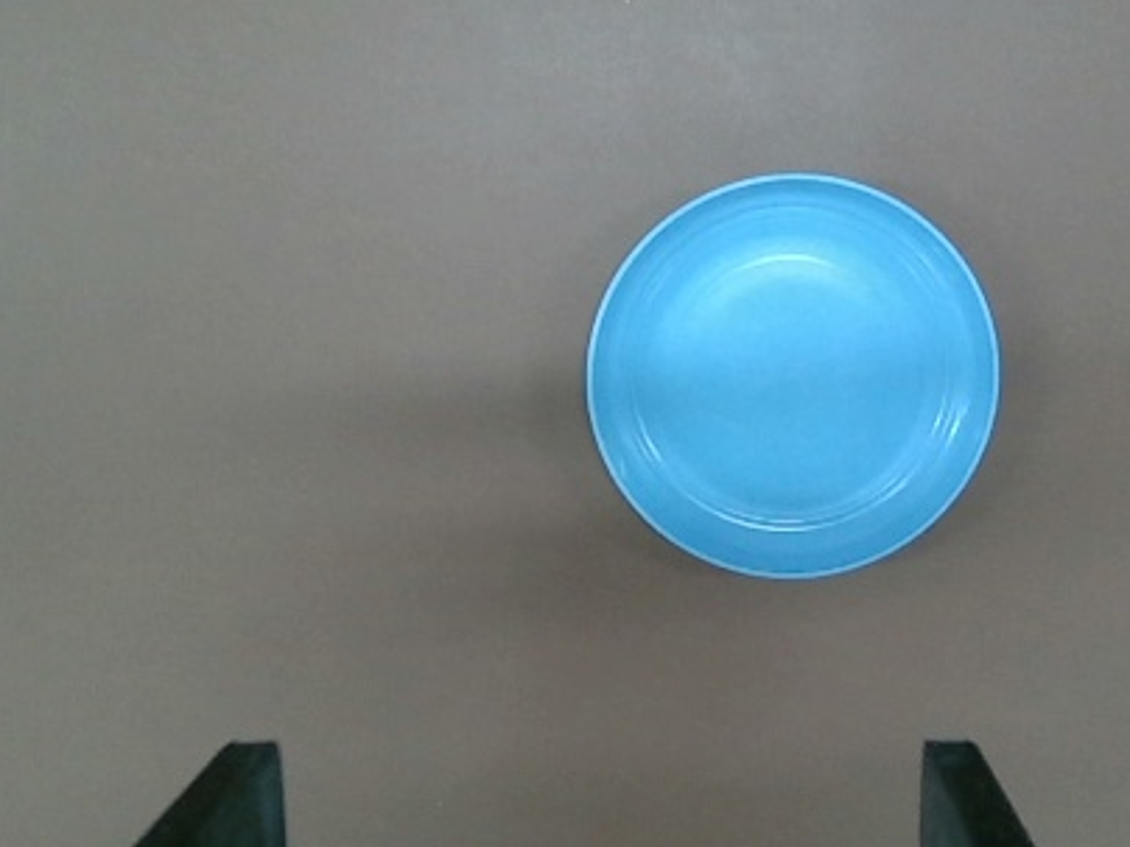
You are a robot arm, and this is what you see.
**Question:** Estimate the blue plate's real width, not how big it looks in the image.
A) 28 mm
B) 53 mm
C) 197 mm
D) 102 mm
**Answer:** C

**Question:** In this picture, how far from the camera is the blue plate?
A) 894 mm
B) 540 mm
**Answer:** B

